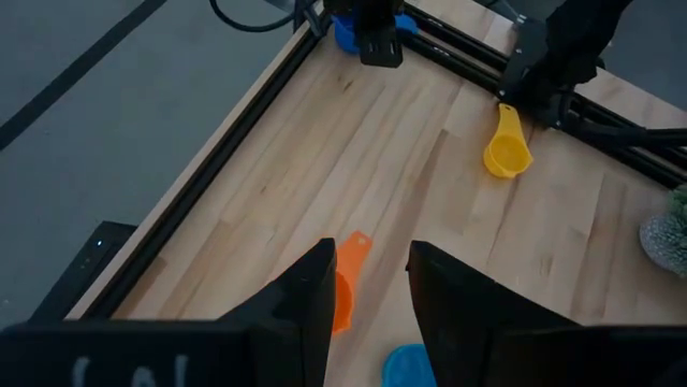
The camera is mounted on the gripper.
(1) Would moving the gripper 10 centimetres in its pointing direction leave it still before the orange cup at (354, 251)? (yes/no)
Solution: Yes.
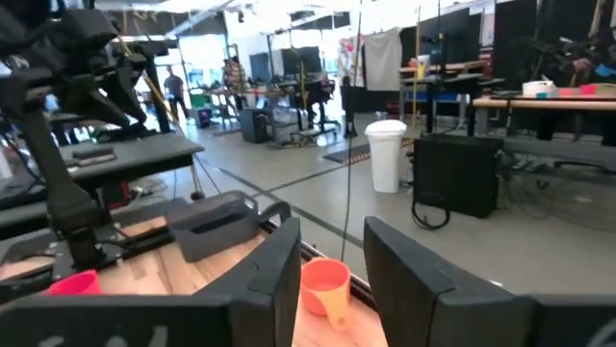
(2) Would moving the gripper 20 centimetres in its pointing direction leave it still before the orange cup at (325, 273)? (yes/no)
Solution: Yes.
